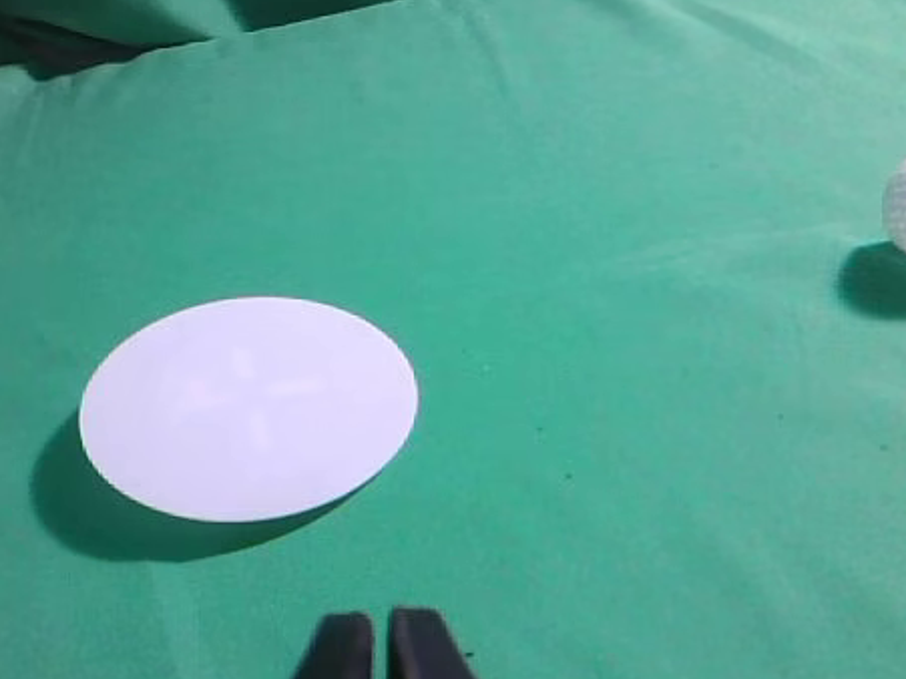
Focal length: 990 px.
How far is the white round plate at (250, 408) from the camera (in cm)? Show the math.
Real span ~ 11.9 cm
Opposite edges: (79, 409), (418, 409)
Span in pixels = 418 - 79 = 339 px
Distance from the camera = focal length * real span / span in pixels = 990 * 11.9 / 339 = 34.8 cm
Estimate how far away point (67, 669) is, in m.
0.279
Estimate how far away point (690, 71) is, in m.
0.500
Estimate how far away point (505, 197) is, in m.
0.437
